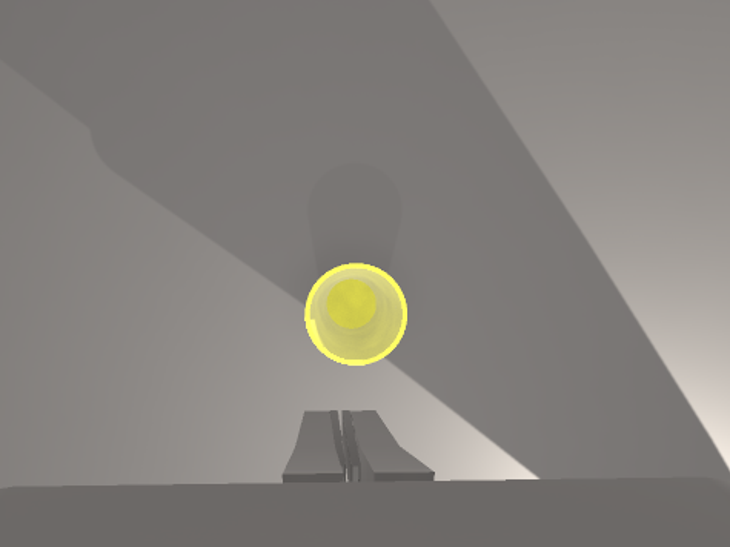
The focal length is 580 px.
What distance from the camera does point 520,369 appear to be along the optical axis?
0.484m

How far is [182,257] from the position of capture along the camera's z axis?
1.534 ft

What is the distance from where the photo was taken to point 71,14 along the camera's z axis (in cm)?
45.9

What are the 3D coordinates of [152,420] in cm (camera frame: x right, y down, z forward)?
(-17.5, 12.1, 46.8)

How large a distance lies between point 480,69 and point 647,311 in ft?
0.773

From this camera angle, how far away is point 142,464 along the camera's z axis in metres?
0.469

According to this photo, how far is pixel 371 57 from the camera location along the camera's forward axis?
473 millimetres

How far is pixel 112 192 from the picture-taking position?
463 mm

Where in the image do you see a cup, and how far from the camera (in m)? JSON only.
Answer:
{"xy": [355, 314], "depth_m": 0.472}

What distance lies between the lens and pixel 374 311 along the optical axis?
473 millimetres

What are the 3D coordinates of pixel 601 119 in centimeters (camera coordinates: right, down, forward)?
(18.8, -12.3, 48.4)

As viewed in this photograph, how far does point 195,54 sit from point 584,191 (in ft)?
1.090

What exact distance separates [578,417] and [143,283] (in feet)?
1.212

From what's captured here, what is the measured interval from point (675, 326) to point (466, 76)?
261mm

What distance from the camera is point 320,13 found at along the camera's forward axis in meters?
0.470
